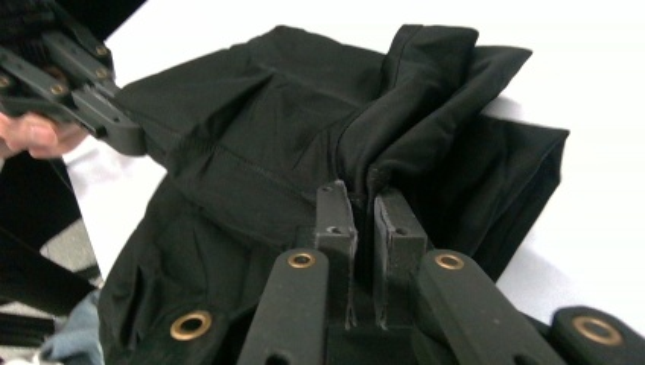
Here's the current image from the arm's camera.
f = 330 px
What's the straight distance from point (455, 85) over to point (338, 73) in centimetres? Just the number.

6.5

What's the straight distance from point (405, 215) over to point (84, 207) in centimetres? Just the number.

31.7

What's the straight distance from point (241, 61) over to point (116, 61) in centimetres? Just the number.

35.1

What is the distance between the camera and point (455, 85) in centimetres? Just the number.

13.7

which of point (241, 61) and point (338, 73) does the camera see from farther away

point (241, 61)

